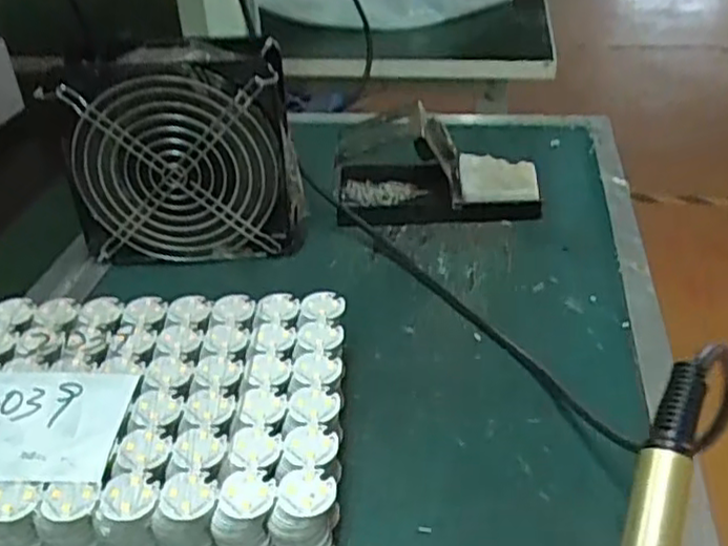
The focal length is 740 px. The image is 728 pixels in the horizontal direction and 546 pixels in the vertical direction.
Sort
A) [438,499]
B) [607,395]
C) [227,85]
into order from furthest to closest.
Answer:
[227,85] → [607,395] → [438,499]

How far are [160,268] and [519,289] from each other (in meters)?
0.265

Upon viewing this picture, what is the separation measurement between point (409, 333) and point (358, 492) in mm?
133

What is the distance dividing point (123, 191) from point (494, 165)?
0.281m

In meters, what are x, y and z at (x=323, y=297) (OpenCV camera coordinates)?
(-0.023, 0.014, 0.414)

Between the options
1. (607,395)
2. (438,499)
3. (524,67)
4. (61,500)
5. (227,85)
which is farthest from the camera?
(524,67)

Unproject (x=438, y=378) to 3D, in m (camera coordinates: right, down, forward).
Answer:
(0.044, 0.063, 0.436)

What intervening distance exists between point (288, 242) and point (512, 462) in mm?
240

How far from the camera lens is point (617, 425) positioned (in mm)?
411

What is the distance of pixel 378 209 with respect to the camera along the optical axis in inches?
22.98

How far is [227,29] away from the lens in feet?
2.181

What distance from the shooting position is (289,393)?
14.06 inches

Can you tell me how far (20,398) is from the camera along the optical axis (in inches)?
14.04

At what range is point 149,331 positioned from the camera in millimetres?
398

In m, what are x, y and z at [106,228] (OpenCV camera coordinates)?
(-0.186, -0.032, 0.532)

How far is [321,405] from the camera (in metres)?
0.349

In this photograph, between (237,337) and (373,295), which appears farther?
(373,295)

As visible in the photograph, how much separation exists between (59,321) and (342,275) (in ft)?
0.665

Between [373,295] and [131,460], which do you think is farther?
[373,295]

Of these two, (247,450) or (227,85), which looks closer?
(247,450)

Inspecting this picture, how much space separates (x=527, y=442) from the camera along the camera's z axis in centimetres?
38.8

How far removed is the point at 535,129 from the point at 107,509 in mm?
531

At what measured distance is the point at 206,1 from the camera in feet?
2.138
